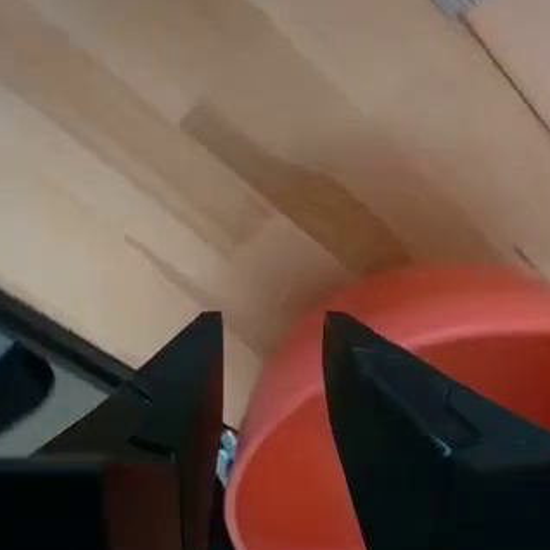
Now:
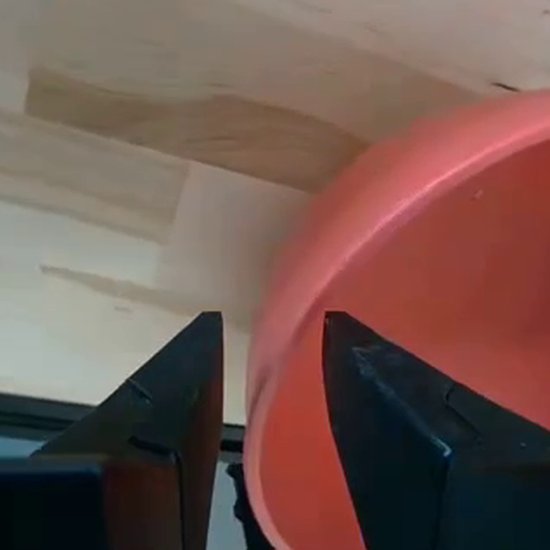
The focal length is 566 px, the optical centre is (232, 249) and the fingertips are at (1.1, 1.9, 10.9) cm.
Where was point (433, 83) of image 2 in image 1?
[473, 232]
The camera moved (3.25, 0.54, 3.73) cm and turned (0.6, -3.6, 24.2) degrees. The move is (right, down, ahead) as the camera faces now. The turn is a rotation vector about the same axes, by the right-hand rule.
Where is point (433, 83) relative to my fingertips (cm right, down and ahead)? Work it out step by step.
Match in image 1: (473, 232)
Lens distortion: small
Corrected for the turn = (473, 232) rotated by (-0.6, 3.6, -24.2) degrees = (487, 130)
Parallax in x = 487 − 433 = 54 px
Pixels from centre = 487 − 232 = 255 px
Depth = (focal length × move right − pixels from centre × move ahead) / parallax = (566 × 3.25 − 255 × 3.73) / 54 = (1839.5 − 951.15) / 54 = 888.35 / 54 = 16.5 cm
Right of the camera = (x − centre x) × depth / focal length = (433 − 232) × 16.5 / 566 = 5.9 cm
Down from the camera = (y − centre y) × depth / focal length = (83 − 249) × 16.5 / 566 = -4.8 cm
From the fingertips = (right, down, depth) − fingertips = (5.9, -4.8, 16.5) − (1.1, 1.9, 10.9) = (4.8, -6.7, 5.6) cm
Between the fingers? no
